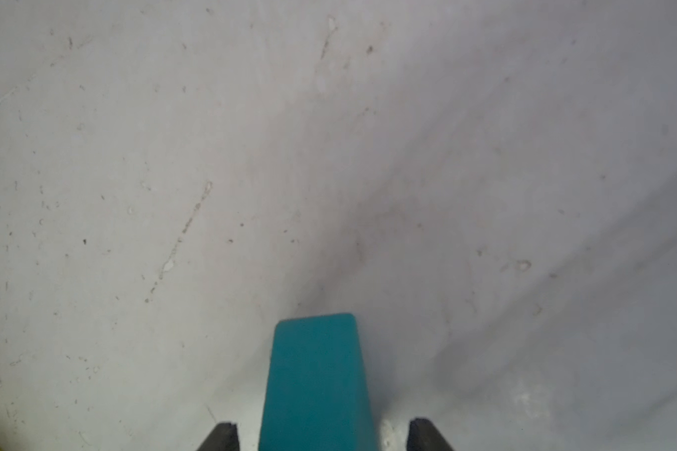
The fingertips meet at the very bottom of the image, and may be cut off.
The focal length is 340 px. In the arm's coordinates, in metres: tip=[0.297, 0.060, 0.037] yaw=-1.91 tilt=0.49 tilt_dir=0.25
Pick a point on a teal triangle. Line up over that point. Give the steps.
Teal triangle: pixel (315, 396)
Where the gripper would land: (321, 439)
Offset right in the image ≈ -0.004 m
Offset up in the image ≈ 0.008 m
Image right, in the arm's axes = (cos(yaw), sin(yaw)) = (cos(-1.91), sin(-1.91)) = (-0.333, -0.943)
Image up, in the arm's axes = (-sin(yaw), cos(yaw)) = (0.943, -0.333)
Move = offset right * image right + offset up * image up = -0.004 * (-0.333, -0.943) + 0.008 * (0.943, -0.333) = (0.009, 0.001) m
Goal = tip + move = (0.297, 0.060) + (0.009, 0.001) = (0.306, 0.061) m
Length of the move = sqrt(0.009^2 + 0.001^2) = 0.009 m
Lined up before moving (within 0.02 m)? 0.009 < 0.02, so yes
